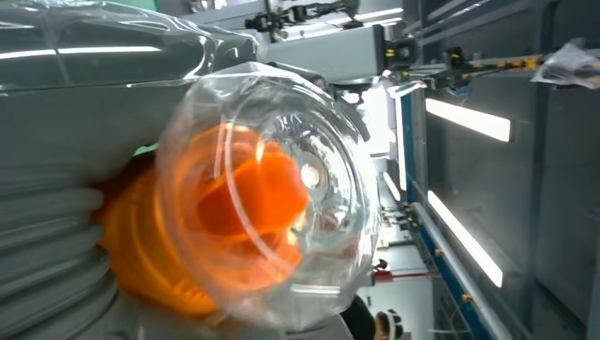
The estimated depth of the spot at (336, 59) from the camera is 4.6 feet.
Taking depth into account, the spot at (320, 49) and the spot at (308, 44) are 0.2 feet apart.
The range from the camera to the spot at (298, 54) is 4.7 feet.
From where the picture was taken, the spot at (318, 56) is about 4.6 feet away.
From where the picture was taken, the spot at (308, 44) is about 4.6 feet away.
